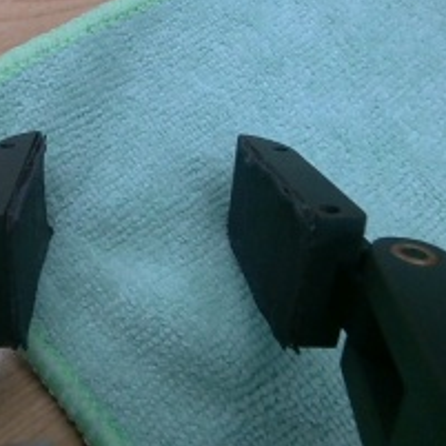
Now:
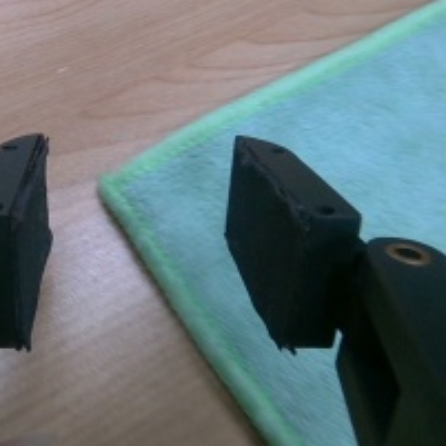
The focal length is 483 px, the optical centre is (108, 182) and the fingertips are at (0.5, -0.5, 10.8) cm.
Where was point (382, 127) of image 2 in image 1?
[241, 45]
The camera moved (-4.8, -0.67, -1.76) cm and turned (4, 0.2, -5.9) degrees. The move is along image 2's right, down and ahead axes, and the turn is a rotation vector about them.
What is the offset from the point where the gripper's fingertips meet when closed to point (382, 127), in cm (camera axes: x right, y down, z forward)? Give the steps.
In image 1: (241, 45)
Lens distortion: small
With the camera's turn undone = (241, 45) rotated by (-4, -0.2, 5.9) degrees = (248, 95)
Shift in x = 248 - 382 = -134 px
Pixels from centre = 248 - 108 = 140 px
Depth = (focal length × move right - pixels from centre × move ahead) / shift = (483 × (-4.8) - 140 × (-1.76)) / (-134) = (-2318.4 - (-246.4)) / (-134) = -2072 / (-134) = 15.5 cm
Right of the camera = (x - centre x) × depth / focal length = (382 - 108) × 15.5 / 483 = 8.8 cm
Down from the camera = (y - centre y) × depth / focal length = (127 - 182) × 15.5 / 483 = -1.8 cm
From the fingertips = (right, down, depth) - fingertips = (8.8, -1.8, 15.5) - (0.5, -0.5, 10.8) = (8.3, -1.3, 4.7) cm
Between the fingers? no
